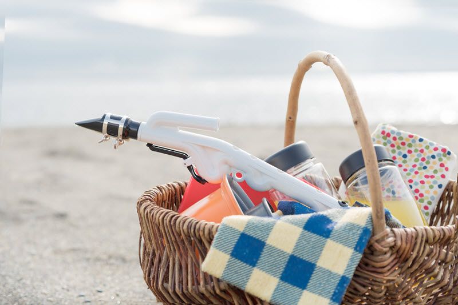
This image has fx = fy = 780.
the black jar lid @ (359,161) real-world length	0.070 m
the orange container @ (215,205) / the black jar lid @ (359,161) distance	0.206 m
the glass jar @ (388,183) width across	0.062 m
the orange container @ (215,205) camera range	0.990 m
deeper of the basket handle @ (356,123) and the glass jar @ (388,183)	the glass jar
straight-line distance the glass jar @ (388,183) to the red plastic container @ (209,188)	0.247 m
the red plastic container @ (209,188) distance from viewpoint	1.094 m
